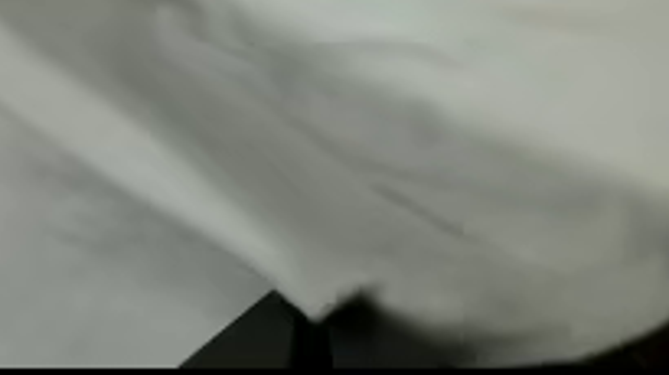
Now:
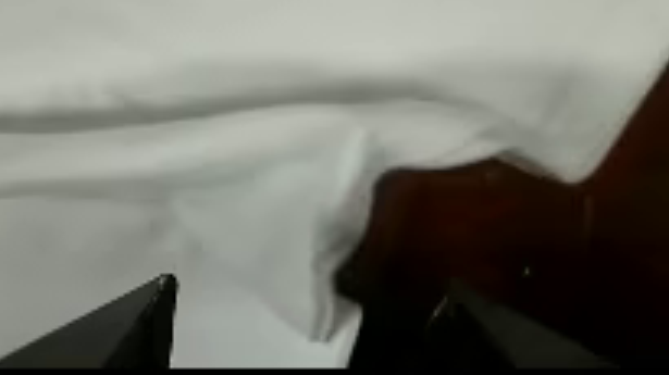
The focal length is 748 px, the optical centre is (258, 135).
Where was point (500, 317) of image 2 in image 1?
on the gripper
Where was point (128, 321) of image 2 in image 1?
on the gripper
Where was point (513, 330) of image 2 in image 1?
on the gripper
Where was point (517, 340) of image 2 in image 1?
on the gripper
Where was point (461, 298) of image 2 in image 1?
on the gripper
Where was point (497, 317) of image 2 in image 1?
on the gripper
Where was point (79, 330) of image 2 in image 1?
on the gripper
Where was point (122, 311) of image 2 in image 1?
on the gripper
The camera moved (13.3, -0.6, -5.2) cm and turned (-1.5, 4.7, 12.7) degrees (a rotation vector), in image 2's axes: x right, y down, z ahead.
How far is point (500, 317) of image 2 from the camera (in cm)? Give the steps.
Match in image 1: it moves with the camera, so can't triangulate
Depth by eye: about 13.7 cm
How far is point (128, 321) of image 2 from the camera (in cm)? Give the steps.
Match in image 1: it moves with the camera, so can't triangulate
Depth by eye: about 13.6 cm
